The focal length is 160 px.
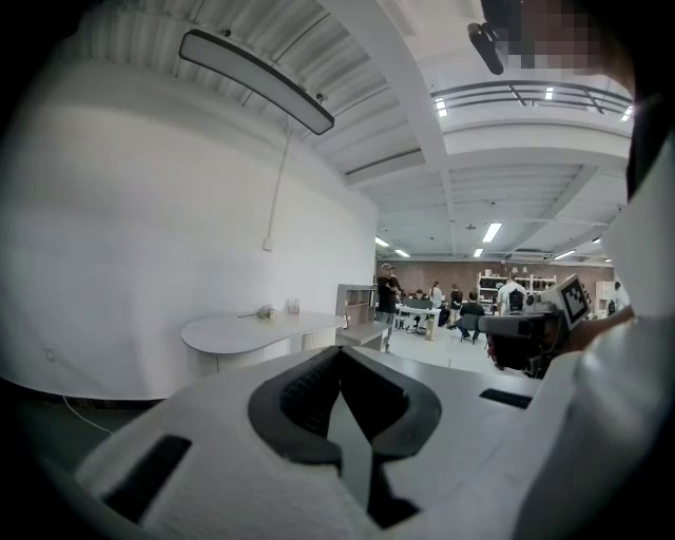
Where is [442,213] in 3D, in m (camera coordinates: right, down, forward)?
(2.199, -1.175, 2.883)

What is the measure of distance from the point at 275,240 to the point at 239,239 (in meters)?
0.324

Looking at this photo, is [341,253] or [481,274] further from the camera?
[481,274]

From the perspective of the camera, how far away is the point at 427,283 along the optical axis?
5327 mm

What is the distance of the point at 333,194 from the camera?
1.947m

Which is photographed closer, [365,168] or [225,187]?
[225,187]

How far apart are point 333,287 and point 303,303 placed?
0.505 m

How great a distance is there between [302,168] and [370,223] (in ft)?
5.099

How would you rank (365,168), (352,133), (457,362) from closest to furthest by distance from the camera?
(352,133) → (365,168) → (457,362)

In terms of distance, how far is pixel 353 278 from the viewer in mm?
2368

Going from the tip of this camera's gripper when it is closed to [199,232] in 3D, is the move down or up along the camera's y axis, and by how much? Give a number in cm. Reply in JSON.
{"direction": "up", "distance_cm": 31.1}

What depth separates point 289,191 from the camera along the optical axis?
56.97 inches

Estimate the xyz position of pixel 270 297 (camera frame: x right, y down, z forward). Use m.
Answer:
(-0.599, 0.256, 1.351)

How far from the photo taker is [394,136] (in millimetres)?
1331

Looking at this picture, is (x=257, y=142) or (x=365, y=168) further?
(x=365, y=168)

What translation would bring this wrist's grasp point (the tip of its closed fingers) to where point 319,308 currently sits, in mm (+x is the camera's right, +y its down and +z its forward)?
(-225, 407, 1721)

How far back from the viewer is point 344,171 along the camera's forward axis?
6.751 feet

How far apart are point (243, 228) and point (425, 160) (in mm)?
1866

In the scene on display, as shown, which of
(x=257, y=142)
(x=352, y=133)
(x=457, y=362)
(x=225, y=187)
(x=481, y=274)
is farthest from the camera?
(x=481, y=274)

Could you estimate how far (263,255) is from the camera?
128.5 cm

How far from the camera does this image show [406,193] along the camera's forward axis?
2.426m

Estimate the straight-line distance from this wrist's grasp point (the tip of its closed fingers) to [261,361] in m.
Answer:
0.924

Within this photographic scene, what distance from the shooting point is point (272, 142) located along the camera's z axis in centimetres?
123.1

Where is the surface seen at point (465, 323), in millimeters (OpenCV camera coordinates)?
(3391, 1428, 3425)

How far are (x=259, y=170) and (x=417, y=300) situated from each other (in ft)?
14.071

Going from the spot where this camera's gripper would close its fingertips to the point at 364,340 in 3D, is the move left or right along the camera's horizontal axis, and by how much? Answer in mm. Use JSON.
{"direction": "right", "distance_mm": 322}

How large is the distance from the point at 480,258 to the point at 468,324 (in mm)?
2605
